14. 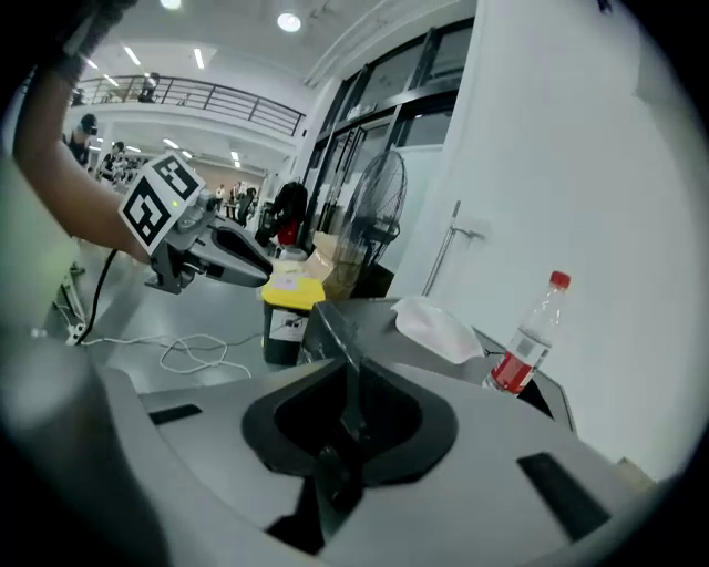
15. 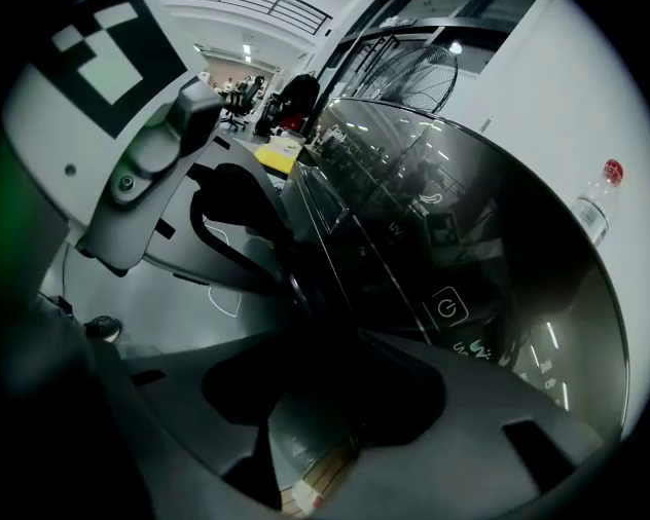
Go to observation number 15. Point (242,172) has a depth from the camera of 97 mm.
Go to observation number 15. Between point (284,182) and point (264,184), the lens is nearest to point (264,184).
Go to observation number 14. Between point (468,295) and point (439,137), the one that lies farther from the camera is point (439,137).
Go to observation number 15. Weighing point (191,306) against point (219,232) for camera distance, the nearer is point (191,306).
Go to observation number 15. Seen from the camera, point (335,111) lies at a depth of 161 mm.
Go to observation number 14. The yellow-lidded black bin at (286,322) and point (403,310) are 818 mm apart.
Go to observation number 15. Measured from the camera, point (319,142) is 191 mm away.
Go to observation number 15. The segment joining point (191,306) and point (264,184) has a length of 835 mm.
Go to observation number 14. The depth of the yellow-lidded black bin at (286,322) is 948 mm.
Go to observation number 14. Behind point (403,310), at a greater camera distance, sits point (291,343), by 687 mm.
